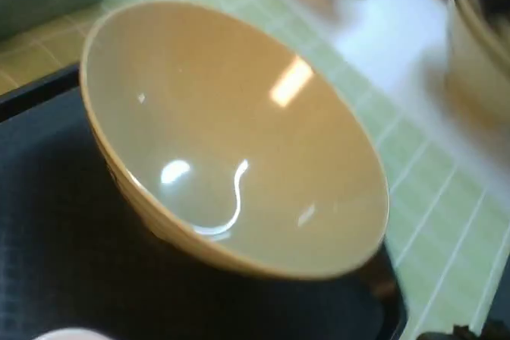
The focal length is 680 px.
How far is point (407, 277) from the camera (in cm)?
56.9
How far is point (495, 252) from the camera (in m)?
0.66
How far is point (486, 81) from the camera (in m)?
0.75
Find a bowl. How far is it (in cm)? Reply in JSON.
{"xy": [229, 130], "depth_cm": 51.2}
